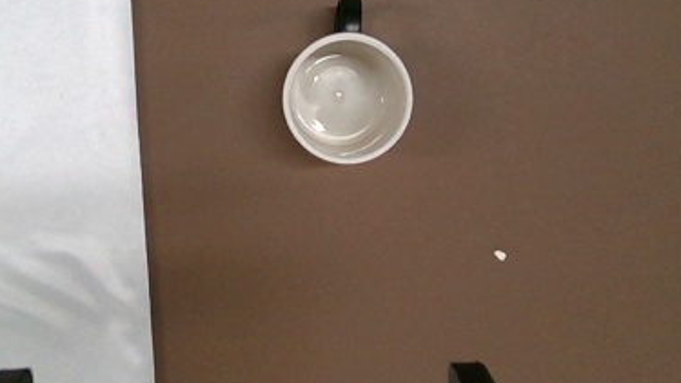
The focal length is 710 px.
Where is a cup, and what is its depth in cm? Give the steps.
Position in the image: (349, 86)
Opposite edges: (308, 151), (386, 46)
Apparent span = √((386 − 308)² + (151 − 46)²) = 131 px
True span ≈ 10.6 cm
Depth = focal length × true span / apparent span = 710 × 10.6 / 131 = 57.5 cm
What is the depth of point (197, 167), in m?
0.596
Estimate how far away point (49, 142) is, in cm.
59.0
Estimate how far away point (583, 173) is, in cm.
60.0
